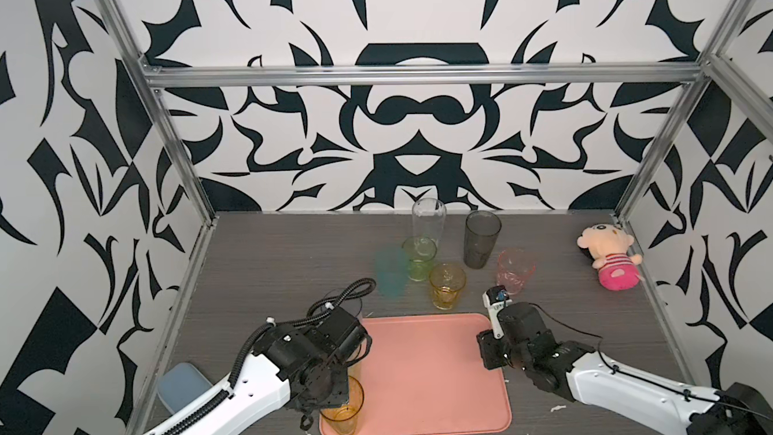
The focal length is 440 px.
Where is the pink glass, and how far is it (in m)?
(513, 272), 1.106 m
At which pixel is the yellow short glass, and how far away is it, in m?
(445, 280), 1.034 m
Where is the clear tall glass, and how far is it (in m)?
(428, 214), 1.104 m
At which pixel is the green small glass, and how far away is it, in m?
(419, 252), 1.131 m
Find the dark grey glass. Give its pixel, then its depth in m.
(480, 235), 1.048 m
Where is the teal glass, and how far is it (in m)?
(393, 279), 1.075 m
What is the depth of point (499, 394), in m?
0.91
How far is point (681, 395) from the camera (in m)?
0.50
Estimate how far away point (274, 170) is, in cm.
119.0
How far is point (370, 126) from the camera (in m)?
1.07
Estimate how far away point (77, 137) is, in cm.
78.1
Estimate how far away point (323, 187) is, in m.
1.23
